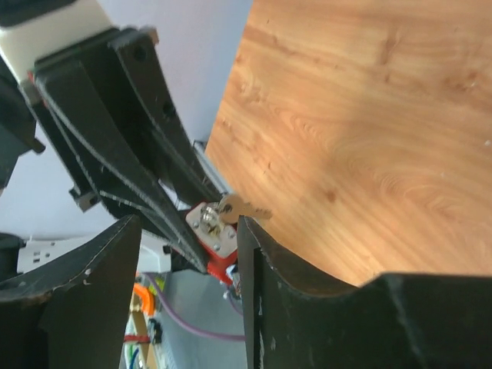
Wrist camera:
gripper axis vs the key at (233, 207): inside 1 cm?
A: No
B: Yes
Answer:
A
